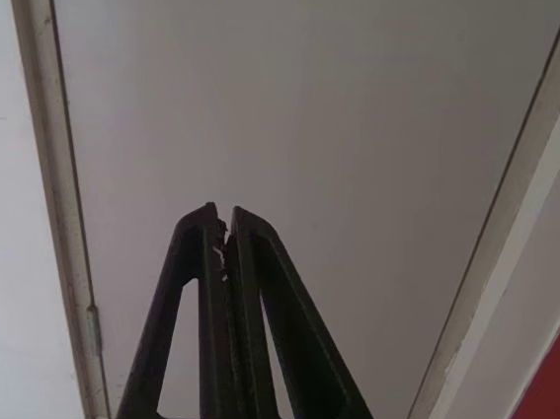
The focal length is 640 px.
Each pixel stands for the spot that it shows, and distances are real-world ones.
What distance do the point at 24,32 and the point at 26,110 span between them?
85 millimetres

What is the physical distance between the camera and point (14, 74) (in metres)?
0.655

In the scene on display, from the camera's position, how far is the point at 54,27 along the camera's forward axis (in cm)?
65.9

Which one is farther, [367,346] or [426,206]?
[367,346]

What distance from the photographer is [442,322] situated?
936 millimetres

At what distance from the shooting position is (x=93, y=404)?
104.8 centimetres

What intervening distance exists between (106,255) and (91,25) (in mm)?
321

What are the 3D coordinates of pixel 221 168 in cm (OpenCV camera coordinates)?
(-7.2, -5.0, 77.3)

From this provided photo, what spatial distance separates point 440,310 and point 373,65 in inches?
14.94

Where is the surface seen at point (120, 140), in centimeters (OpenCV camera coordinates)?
(-18.9, -8.2, 74.5)

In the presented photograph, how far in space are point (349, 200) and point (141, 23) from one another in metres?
0.321

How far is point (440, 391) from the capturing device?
1020mm

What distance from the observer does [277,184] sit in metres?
0.789

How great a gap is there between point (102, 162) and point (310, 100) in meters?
0.254

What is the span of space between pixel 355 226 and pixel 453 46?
0.240 metres

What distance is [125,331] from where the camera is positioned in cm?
94.1

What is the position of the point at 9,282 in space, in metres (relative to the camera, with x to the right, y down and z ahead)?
(-0.369, 0.098, 0.831)

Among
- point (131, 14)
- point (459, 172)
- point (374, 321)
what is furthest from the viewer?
point (374, 321)

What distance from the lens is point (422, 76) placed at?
71.4cm

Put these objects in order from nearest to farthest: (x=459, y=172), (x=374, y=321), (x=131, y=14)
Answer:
1. (x=131, y=14)
2. (x=459, y=172)
3. (x=374, y=321)

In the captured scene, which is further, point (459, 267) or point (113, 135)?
point (459, 267)

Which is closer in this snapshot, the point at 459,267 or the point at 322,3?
the point at 322,3

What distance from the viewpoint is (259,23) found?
670 millimetres
